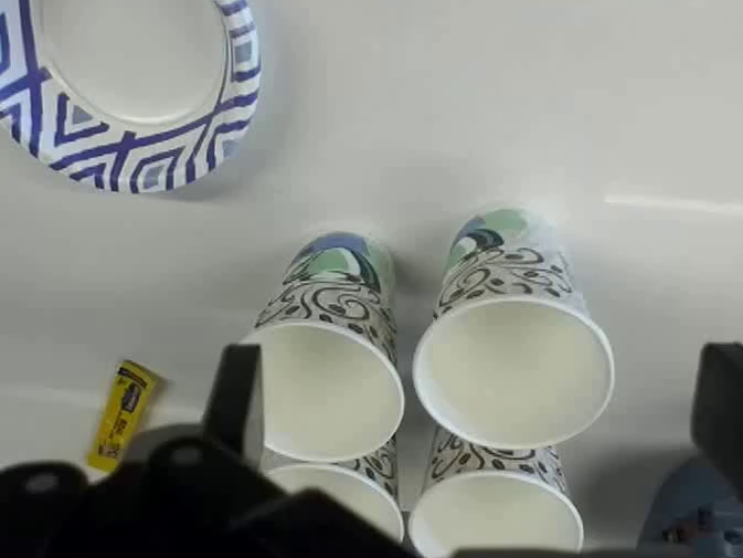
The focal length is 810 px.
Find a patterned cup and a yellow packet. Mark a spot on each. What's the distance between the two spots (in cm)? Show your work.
Patterned cup: pixel (496, 505), depth ~ 40.6 cm
Yellow packet: pixel (137, 381), depth ~ 54.2 cm
Gap across the image ~ 21.7 cm
Depth gap = 54.2 - 40.6 = 13.6 cm
Straight-line distance = sqrt(gap across the image**2 + depth gap**2) = sqrt(21.7**2 + 13.6**2) = 25.6 cm
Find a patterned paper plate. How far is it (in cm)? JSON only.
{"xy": [118, 155], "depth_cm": 43.5}
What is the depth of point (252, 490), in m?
0.10
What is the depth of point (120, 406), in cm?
55.6
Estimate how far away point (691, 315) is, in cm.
46.0
